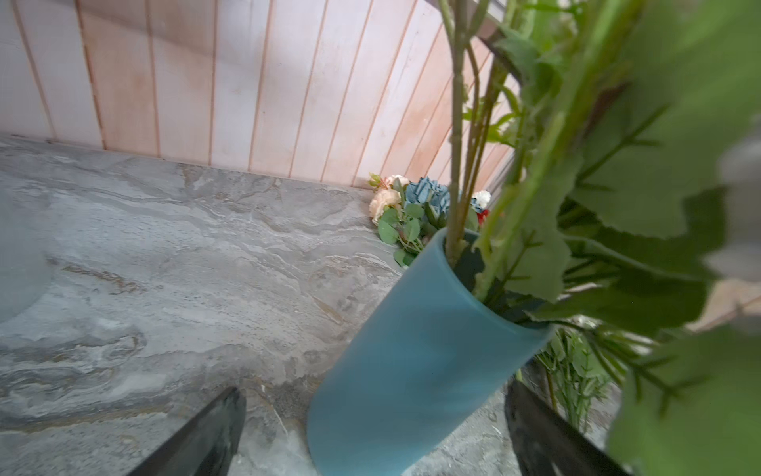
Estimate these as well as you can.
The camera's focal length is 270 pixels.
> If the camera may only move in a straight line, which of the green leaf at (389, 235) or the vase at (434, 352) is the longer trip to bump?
the green leaf
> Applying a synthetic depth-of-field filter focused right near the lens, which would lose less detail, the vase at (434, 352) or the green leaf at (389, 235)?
the vase
